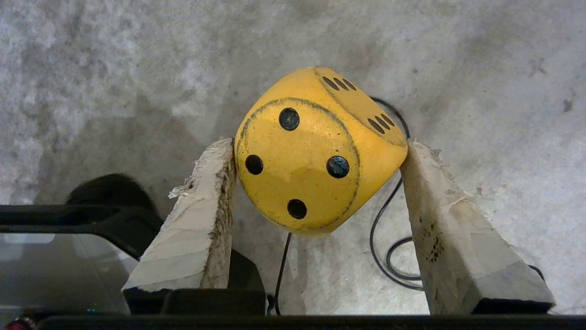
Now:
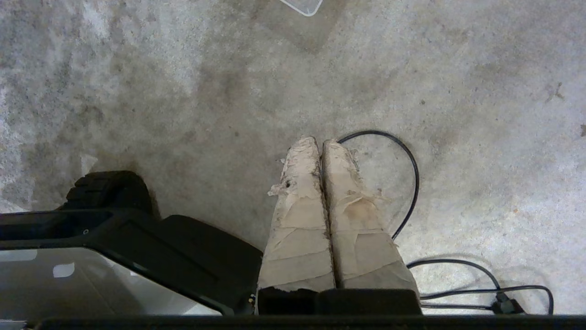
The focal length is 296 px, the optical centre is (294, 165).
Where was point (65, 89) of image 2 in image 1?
[73, 41]
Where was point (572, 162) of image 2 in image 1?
[557, 138]
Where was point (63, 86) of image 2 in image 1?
[71, 38]
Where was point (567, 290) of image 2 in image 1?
[559, 275]
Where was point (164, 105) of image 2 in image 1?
[167, 61]
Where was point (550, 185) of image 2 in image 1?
[537, 161]
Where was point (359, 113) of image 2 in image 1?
[355, 78]
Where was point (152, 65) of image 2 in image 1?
[160, 22]
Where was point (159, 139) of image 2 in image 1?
[159, 96]
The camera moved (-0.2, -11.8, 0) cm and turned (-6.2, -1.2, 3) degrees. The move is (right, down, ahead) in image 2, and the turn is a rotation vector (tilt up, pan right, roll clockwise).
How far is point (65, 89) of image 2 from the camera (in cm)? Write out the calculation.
Match in image 1: (73, 41)
Lens distortion: small
Corrected for the turn = (73, 41) rotated by (6.2, 1.2, -3) degrees = (64, 16)
Parallax in y = 16 - 89 = -73 px
Pixels from centre = 16 - 165 = -149 px
Depth = (focal length * move down - pixels from centre * move ahead) / parallax = (296 * (-11.8) - (-149) * 0) / (-73) = (-3492.8 - 0) / (-73) = -3492.8 / (-73) = 47.8 cm
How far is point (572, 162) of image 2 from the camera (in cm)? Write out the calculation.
Match in image 1: (557, 138)
Lens distortion: small
Corrected for the turn = (557, 138) rotated by (6.2, 1.2, -3) degrees = (571, 90)
Parallax in y = 90 - 162 = -72 px
Pixels from centre = 90 - 165 = -75 px
Depth = (focal length * move down - pixels from centre * move ahead) / parallax = (296 * (-11.8) - (-75) * 0) / (-72) = (-3492.8 - 0) / (-72) = -3492.8 / (-72) = 48.5 cm
